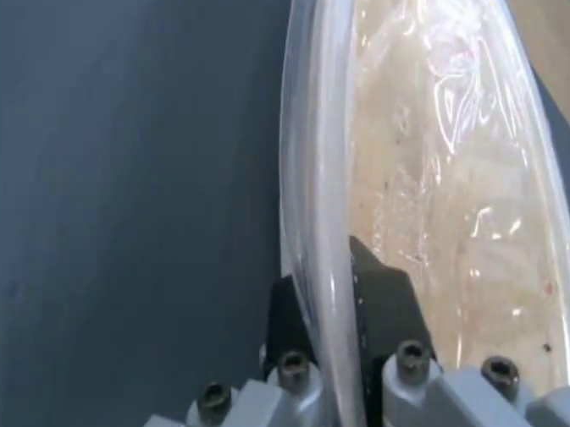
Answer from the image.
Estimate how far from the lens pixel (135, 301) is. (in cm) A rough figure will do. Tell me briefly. Pixel (135, 301) is at a depth of 12 cm.
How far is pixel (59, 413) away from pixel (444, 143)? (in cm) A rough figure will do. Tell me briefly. Pixel (444, 143) lies at a distance from pixel (59, 413) of about 16 cm.
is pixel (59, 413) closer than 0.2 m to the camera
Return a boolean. True
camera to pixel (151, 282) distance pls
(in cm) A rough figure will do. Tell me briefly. Seen from the camera, pixel (151, 282) lies at a depth of 12 cm.
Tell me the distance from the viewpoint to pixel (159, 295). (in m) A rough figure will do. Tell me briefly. Pixel (159, 295) sits 0.12 m from the camera.
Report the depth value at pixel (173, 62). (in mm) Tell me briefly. In camera coordinates, pixel (173, 62) has a depth of 142 mm.
